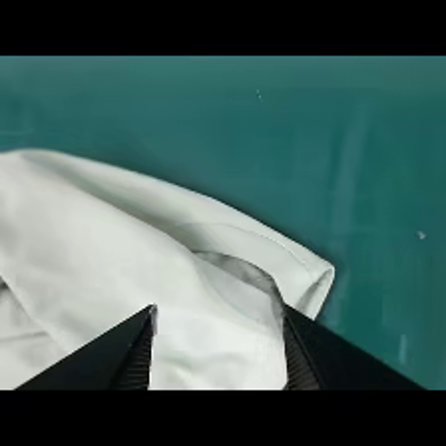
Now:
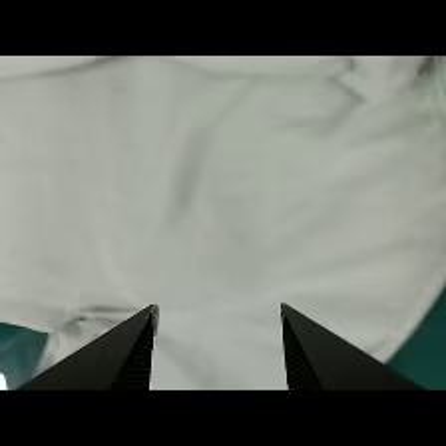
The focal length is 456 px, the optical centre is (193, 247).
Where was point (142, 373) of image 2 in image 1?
on the gripper
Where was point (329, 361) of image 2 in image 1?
on the gripper
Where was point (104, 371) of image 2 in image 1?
on the gripper
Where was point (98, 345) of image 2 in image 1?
on the gripper
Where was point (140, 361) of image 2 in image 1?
on the gripper
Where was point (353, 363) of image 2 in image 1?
on the gripper
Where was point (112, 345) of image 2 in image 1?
on the gripper
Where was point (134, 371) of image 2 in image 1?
on the gripper
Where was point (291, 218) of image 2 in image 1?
out of view
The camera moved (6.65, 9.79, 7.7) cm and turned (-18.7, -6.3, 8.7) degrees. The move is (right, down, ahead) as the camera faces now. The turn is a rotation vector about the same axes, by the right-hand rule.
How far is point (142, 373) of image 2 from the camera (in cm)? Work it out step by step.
Match in image 1: it moves with the camera, so can't triangulate
Depth ≈ 14.6 cm
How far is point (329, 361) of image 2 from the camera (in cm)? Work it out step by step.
Match in image 1: it moves with the camera, so can't triangulate
Depth ≈ 11.9 cm
